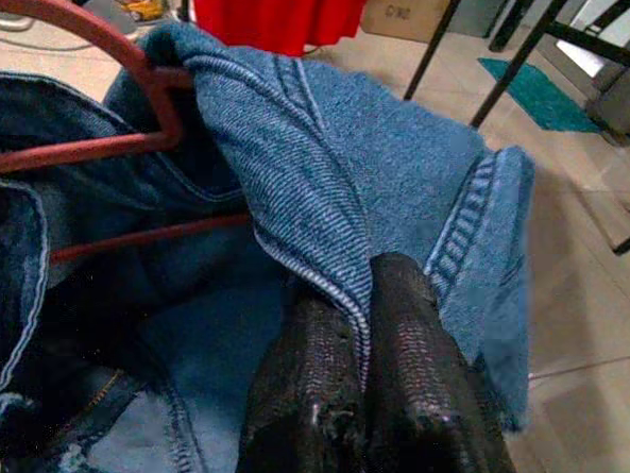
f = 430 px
I want to know how far the spot at pixel <277, 362> is from the camera. (Unit: mm)
63

Is the spot at pixel <372, 279> more in the foreground than the spot at pixel <437, 399>? Yes or no?
no

When you look at this photo, can you tell me which of the two, the spot at pixel <437, 356> or the spot at pixel <4, 259>, is positioned farther away from the camera that took it?
spot at pixel <4, 259>

How far away does the spot at pixel <337, 9> sit from the point where this was shot? (Unit: mm)
1028

In this photo, does the spot at pixel <324, 132> lie less than 40 mm from the point the shot was taken from? Yes or no?
no

